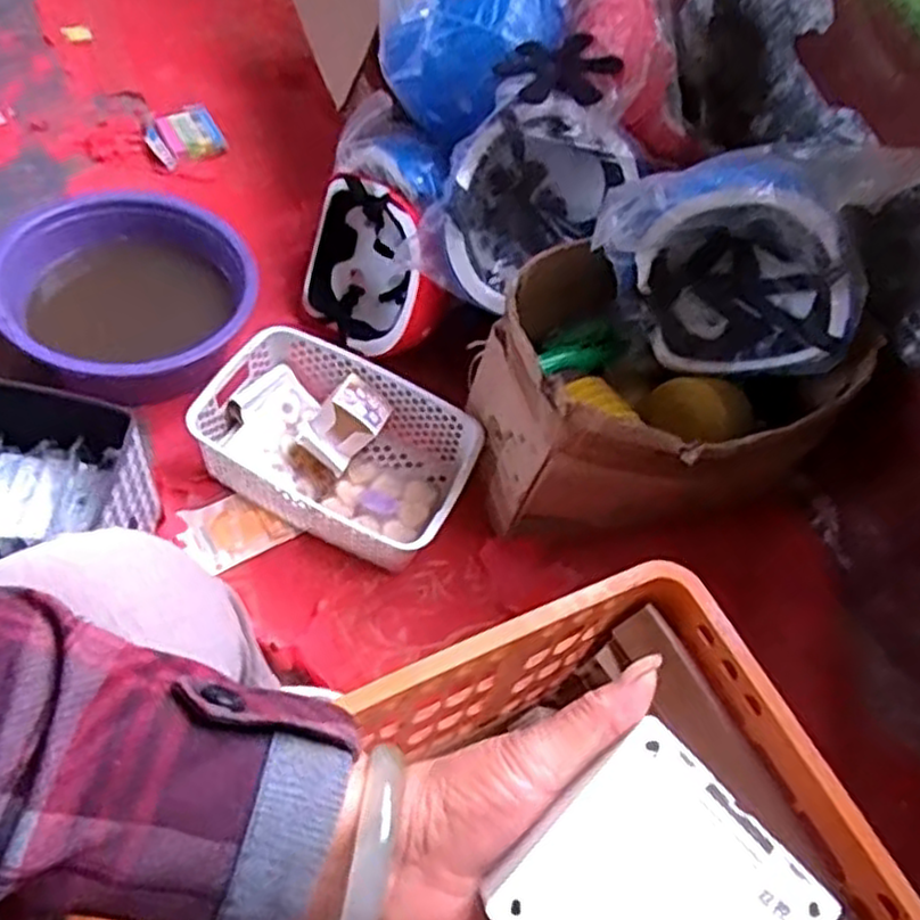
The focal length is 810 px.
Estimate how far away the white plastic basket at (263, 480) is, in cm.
93.5
